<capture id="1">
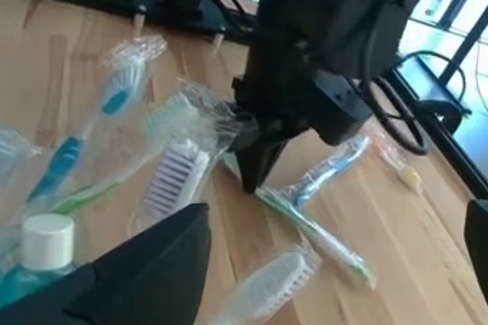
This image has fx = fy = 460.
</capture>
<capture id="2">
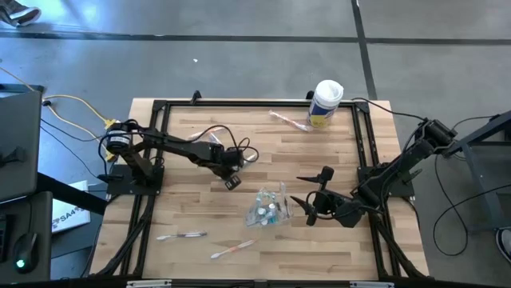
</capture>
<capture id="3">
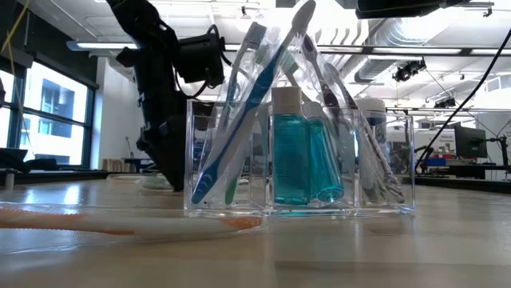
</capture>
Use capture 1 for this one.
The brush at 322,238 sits 12 inches from the gripper's fingertips.
